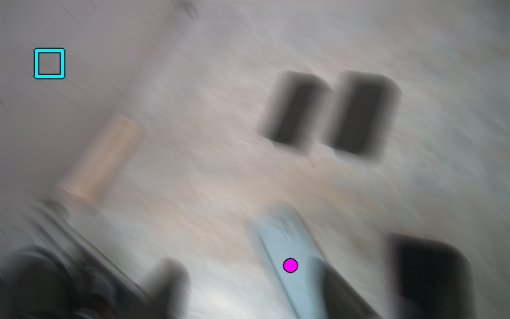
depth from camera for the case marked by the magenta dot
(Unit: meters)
Approximately 0.273 m.

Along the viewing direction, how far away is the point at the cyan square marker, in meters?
Approximately 0.410 m.

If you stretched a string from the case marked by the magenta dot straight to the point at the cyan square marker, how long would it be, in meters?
Approximately 0.650 m.

